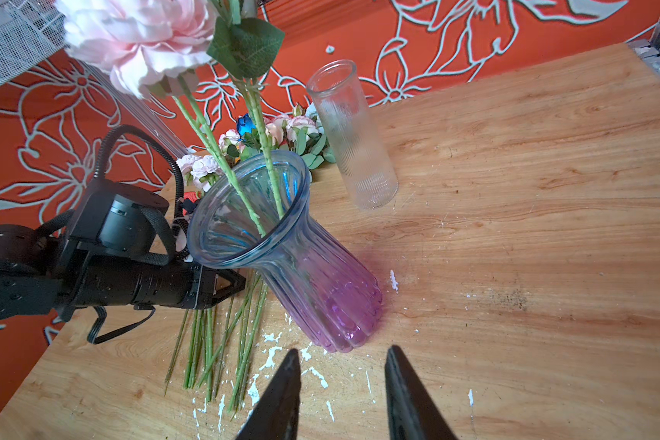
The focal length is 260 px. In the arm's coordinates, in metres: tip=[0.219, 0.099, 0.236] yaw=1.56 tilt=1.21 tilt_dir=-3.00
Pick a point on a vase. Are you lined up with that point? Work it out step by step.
Vase: pixel (321, 282)
Where the gripper would land if lowered vertically: (430, 416)
Offset right in the picture ~ -0.060 m
Offset up in the picture ~ 0.084 m
Picture right, in the arm's axes = (cos(yaw), sin(yaw)) = (cos(1.56), sin(1.56)) = (0.011, 1.000)
Picture up, in the arm's axes = (-sin(yaw), cos(yaw)) = (-1.000, 0.011)
Move = offset right * picture right + offset up * picture up = -0.060 * (0.011, 1.000) + 0.084 * (-1.000, 0.011) = (-0.085, -0.059) m
Goal = tip + move = (0.219, 0.099) + (-0.085, -0.059) = (0.134, 0.040) m
Distance to move = sqrt((-0.085)**2 + (-0.059)**2) = 0.103 m
Lined up (within 0.02 m)? 0.103 >= 0.02, so no
